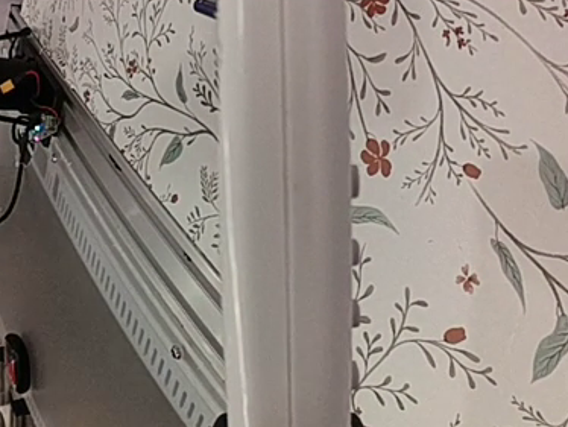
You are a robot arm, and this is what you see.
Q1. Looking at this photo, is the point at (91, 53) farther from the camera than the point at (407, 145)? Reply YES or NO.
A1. YES

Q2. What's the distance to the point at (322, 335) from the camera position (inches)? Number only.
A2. 2.4

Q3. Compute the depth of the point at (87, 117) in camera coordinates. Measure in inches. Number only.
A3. 18.1

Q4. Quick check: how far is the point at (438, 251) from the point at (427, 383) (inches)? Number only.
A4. 2.4

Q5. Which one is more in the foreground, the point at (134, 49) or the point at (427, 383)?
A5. point at (427, 383)

